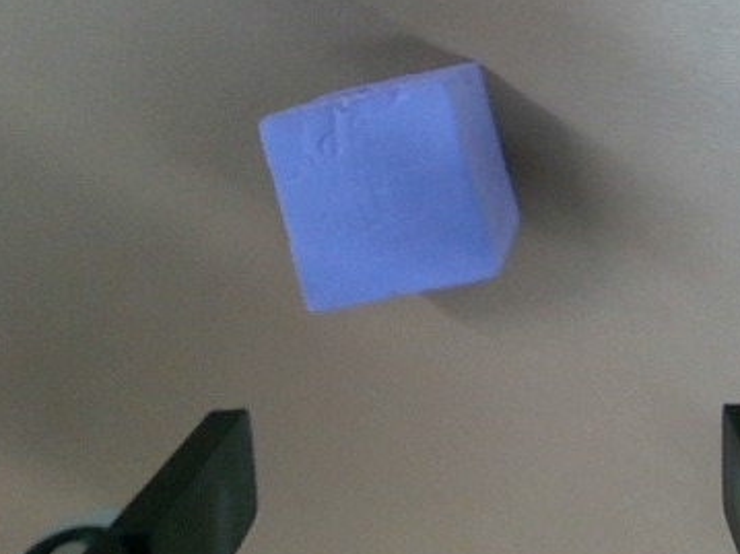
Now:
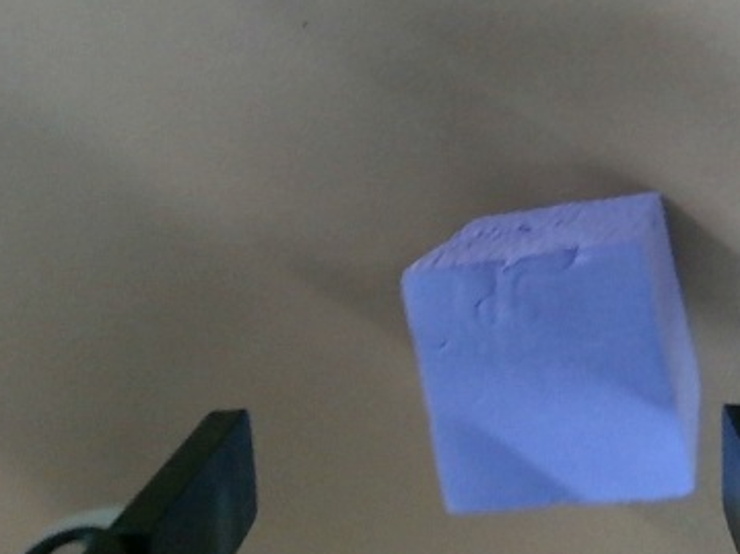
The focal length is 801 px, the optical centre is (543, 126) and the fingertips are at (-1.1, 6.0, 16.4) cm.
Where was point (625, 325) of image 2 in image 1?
[438, 148]
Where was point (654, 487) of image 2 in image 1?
[469, 273]
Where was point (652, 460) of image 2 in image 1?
[465, 254]
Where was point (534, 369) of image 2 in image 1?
[369, 189]
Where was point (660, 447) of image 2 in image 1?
[471, 243]
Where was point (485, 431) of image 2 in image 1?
[333, 242]
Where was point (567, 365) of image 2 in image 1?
[395, 184]
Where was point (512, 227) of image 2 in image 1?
[353, 91]
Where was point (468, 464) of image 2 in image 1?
[321, 269]
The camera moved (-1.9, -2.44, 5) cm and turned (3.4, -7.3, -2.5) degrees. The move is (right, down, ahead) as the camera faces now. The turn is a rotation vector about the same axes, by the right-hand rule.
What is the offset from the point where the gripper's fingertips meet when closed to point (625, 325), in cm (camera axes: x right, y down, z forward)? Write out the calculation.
Match in image 1: (438, 148)
Lens distortion: small
Without the rotation = (438, 148) rotated by (-3.4, 7.3, 2.5) degrees = (539, 193)
Parallax in y = 193 − 325 = -132 px
Pixels from centre = 193 − 126 = 67 px
Depth = (focal length × move down − pixels from centre × move ahead) ÷ parallax = (801 × (-2.44) − 67 × 5) ÷ (-132) = (-1954.44 − 335) ÷ (-132) = -2289.44 ÷ (-132) = 17.3 cm
Right of the camera = (x − centre x) × depth ÷ focal length = (625 − 543) × 17.3 ÷ 801 = 1.8 cm
Down from the camera = (y − centre y) × depth ÷ focal length = (325 − 126) × 17.3 ÷ 801 = 4.3 cm
From the fingertips = (right, down, depth) − fingertips = (1.8, 4.3, 17.3) − (-1.1, 6.0, 16.4) = (2.9, -1.7, 0.9) cm
Between the fingers? maybe
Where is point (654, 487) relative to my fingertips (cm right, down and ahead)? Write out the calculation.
Match in image 1: (469, 273)
Lens distortion: small
Without the rotation = (469, 273) rotated by (-3.4, 7.3, 2.5) degrees = (564, 321)
Parallax in y = 321 − 487 = -166 px
Pixels from centre = 321 − 126 = 195 px
Depth = (focal length × move down − pixels from centre × move ahead) ÷ parallax = (801 × (-2.44) − 195 × 5) ÷ (-166) = (-1954.44 − 975) ÷ (-166) = -2929.44 ÷ (-166) = 17.6 cm
Right of the camera = (x − centre x) × depth ÷ focal length = (654 − 543) × 17.6 ÷ 801 = 2.4 cm
Down from the camera = (y − centre y) × depth ÷ focal length = (487 − 126) × 17.6 ÷ 801 = 7.9 cm
From the fingertips = (right, down, depth) − fingertips = (2.4, 7.9, 17.6) − (-1.1, 6.0, 16.4) = (3.5, 1.9, 1.2) cm
Between the fingers? no
